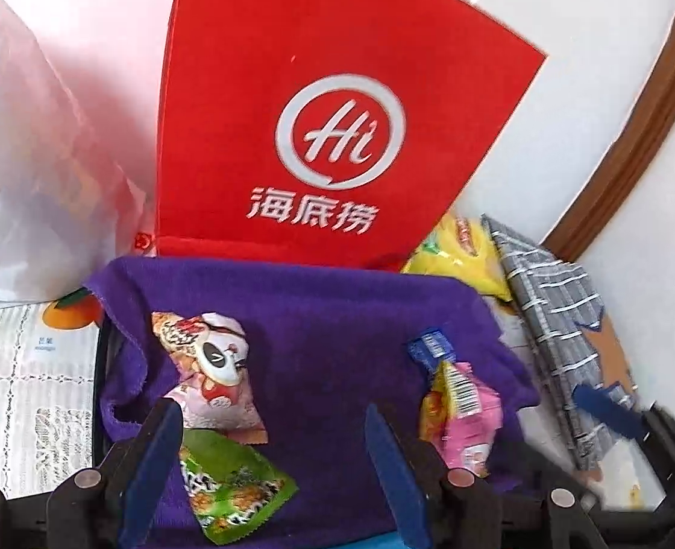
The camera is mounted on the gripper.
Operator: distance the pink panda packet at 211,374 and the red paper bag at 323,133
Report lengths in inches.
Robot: 6.2
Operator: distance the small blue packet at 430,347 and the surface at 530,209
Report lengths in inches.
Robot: 15.2
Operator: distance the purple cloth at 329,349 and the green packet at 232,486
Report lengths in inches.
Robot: 5.9
